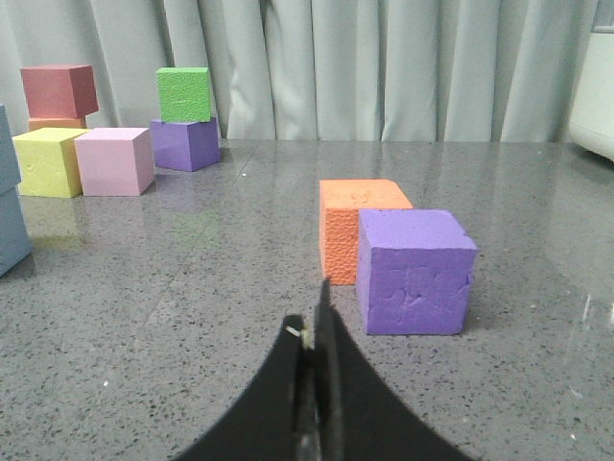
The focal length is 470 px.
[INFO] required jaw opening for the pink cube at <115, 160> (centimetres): 8.0
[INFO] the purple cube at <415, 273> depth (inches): 10.5
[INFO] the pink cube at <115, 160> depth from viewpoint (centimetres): 49.8
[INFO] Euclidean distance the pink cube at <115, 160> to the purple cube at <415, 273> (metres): 0.360
